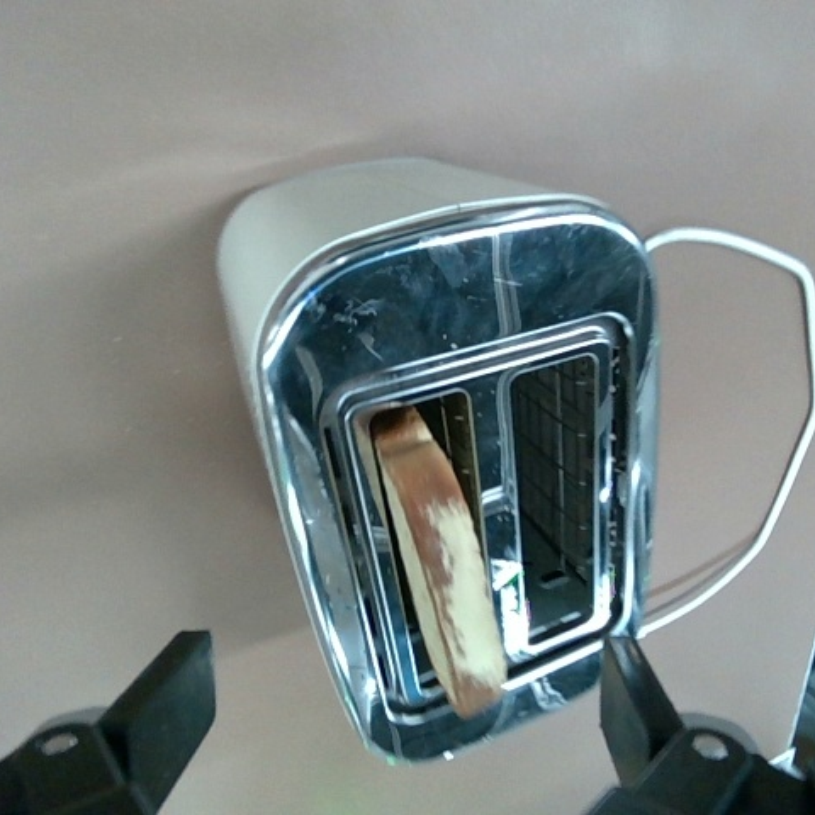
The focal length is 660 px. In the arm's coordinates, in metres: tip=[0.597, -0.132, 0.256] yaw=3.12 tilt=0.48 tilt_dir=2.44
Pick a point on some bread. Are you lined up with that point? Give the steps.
Bread: at (428, 513)
Going straight down, the gripper lands at: (342, 503)
Gap right in the picture ≈ 0.019 m
Gap up in the picture ≈ 0.013 m
Picture right, in the arm's axes = (cos(yaw), sin(yaw)) = (cos(3.12), sin(3.12)) = (-1.000, 0.022)
Picture up, in the arm's axes = (-sin(yaw), cos(yaw)) = (-0.022, -1.000)
Move = gap right × picture right + gap up × picture up = 0.019 × (-1.000, 0.022) + 0.013 × (-0.022, -1.000) = (-0.019, -0.013) m
Goal = tip + move = (0.597, -0.132) + (-0.019, -0.013) = (0.578, -0.145) m
Length of the move = √((-0.019)² + (-0.013)²) = 0.023 m
Lined up (within 0.02 m)? 0.023 ≥ 0.02, so no
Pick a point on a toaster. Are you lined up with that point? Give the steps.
Toaster: at (481, 301)
Going straight down, the gripper lands at: (342, 503)
Gap right in the picture ≈ 0.050 m
Gap up in the picture ≈ 0.067 m
Picture right, in the arm's axes = (cos(yaw), sin(yaw)) = (cos(3.12), sin(3.12)) = (-1.000, 0.022)
Picture up, in the arm's axes = (-sin(yaw), cos(yaw)) = (-0.022, -1.000)
Move = gap right × picture right + gap up × picture up = 0.050 × (-1.000, 0.022) + 0.067 × (-0.022, -1.000) = (-0.051, -0.066) m
Goal = tip + move = (0.597, -0.132) + (-0.051, -0.066) = (0.546, -0.198) m
Length of the move = √((-0.051)² + (-0.066)²) = 0.083 m
Lined up (within 0.02 m)? 0.083 ≥ 0.02, so no
